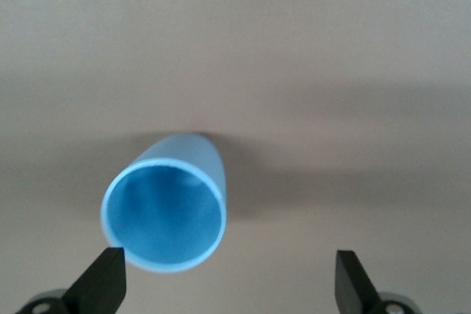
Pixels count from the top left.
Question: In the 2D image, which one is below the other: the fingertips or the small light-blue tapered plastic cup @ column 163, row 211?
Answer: the fingertips

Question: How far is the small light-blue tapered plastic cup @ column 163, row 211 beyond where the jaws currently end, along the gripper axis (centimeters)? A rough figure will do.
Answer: approximately 13 cm

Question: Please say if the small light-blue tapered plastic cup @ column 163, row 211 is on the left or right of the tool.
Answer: left

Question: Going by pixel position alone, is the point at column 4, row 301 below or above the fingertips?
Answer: below

